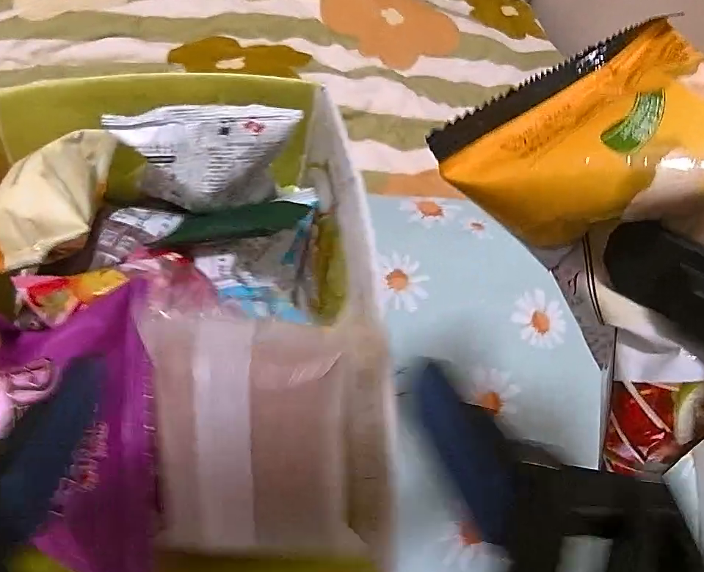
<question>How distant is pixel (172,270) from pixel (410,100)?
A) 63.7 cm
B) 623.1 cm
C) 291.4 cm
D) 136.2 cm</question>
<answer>A)</answer>
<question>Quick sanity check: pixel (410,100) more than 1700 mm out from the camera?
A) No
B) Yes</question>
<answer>A)</answer>
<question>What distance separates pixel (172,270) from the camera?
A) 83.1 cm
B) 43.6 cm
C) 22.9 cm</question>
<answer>C)</answer>
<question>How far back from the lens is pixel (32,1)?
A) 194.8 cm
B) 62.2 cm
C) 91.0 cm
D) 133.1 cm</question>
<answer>B)</answer>
